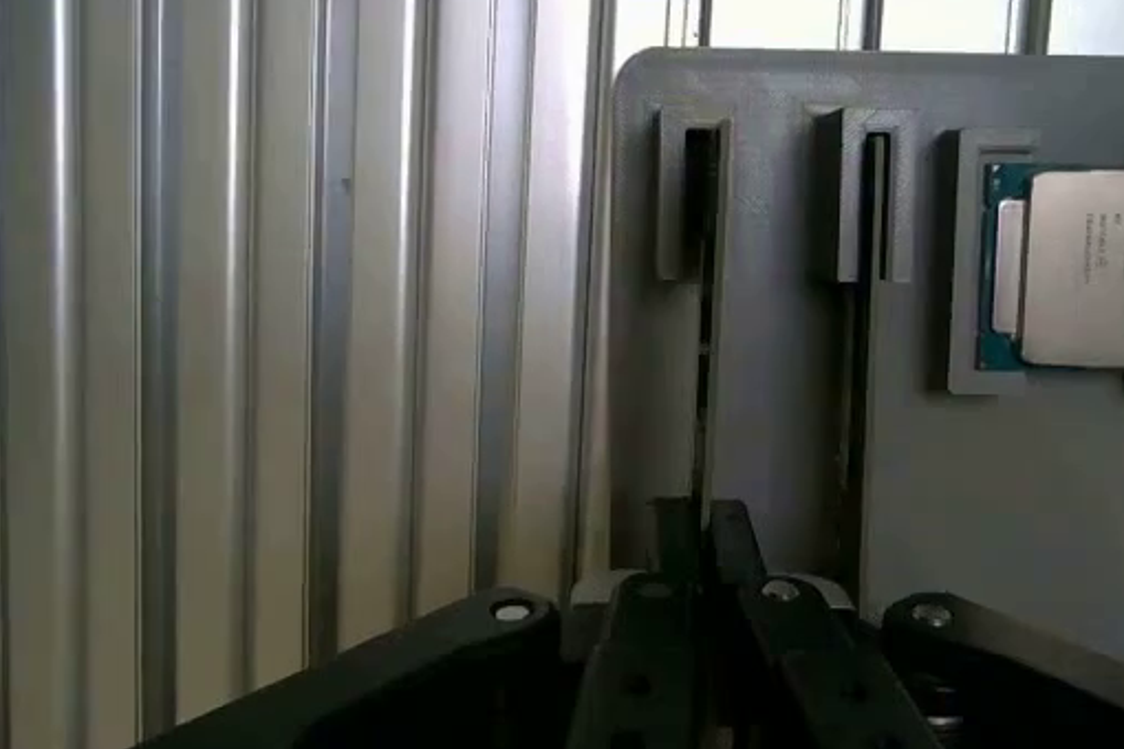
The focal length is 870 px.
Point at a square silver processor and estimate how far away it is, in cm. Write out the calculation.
Location: (1109, 272)
Edges: (1114, 170), (1114, 366)
Apparent size = 366 - 170 = 196 px
True size ~ 4.2 cm
Depth = focal length * true size / apparent size = 870 * 4.2 / 196 = 18.6 cm
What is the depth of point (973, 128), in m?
0.193
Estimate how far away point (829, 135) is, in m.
0.181
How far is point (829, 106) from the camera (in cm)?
19.2
